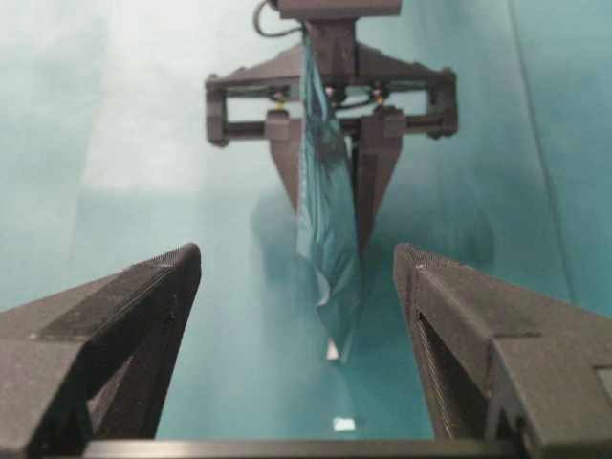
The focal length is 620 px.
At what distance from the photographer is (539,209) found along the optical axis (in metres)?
0.431

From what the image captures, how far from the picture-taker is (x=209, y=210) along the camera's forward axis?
0.432 m

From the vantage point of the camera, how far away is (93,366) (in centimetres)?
8.6

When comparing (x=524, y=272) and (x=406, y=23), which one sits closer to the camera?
(x=524, y=272)

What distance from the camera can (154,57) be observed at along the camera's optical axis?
49.5cm

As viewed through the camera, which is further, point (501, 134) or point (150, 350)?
point (501, 134)

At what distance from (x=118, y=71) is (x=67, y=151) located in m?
0.081

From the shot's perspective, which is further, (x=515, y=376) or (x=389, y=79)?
(x=389, y=79)

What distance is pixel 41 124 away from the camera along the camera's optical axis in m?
0.467

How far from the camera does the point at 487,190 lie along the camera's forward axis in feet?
1.438

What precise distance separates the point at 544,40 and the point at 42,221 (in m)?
0.410

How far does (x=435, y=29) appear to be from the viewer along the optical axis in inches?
19.97

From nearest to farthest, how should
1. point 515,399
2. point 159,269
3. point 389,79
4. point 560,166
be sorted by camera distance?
point 515,399, point 159,269, point 389,79, point 560,166

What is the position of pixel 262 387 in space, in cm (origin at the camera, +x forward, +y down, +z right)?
(37.7, 9.1, -2.4)

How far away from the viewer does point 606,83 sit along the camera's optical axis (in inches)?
18.97

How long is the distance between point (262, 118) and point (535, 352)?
40.6 centimetres

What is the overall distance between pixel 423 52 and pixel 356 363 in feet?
0.856

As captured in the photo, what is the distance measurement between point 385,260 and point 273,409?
122 millimetres

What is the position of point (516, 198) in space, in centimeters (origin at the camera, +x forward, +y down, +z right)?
(43.6, -2.8, 15.1)

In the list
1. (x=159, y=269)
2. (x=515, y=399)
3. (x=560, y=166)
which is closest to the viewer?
(x=515, y=399)

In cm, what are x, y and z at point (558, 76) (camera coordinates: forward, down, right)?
(48.5, -12.6, 20.1)

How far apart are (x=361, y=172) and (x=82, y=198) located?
20.5cm

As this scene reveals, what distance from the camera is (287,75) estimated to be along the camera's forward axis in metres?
0.344
